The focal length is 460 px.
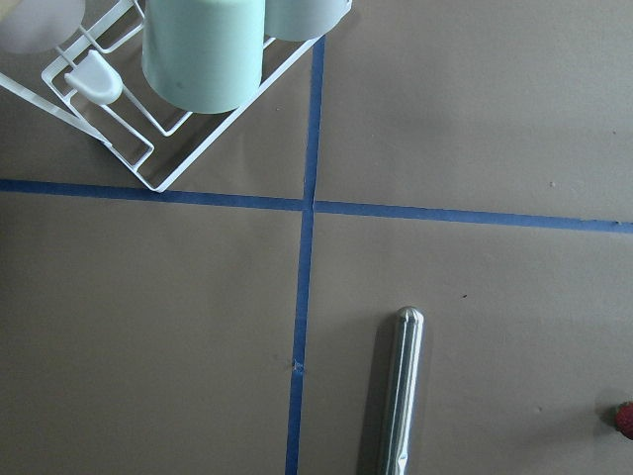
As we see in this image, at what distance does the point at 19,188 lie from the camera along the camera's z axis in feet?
1.22

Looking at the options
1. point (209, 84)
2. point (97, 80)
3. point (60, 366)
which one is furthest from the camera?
point (60, 366)

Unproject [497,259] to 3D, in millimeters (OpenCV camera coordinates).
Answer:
(152, 16, 386)

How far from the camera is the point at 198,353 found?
0.37 meters

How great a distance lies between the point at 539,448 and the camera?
15.12 inches

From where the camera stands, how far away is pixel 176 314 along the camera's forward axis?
37.4 cm

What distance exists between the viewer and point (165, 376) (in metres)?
0.37

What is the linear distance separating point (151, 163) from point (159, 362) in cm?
16.1

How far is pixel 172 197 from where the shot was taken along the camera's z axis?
0.38 metres

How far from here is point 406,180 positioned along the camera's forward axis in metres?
0.38

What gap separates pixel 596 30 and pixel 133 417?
19.91 inches

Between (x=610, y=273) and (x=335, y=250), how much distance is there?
0.770ft

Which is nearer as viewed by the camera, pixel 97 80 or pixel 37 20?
pixel 97 80

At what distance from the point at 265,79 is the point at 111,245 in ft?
0.60

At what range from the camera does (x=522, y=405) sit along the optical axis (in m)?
0.38

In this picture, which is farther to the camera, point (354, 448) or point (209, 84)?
point (354, 448)

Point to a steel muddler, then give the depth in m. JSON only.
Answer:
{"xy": [398, 391], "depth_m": 0.365}

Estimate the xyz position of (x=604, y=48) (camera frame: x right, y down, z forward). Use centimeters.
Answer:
(24.7, -16.4, 39.2)
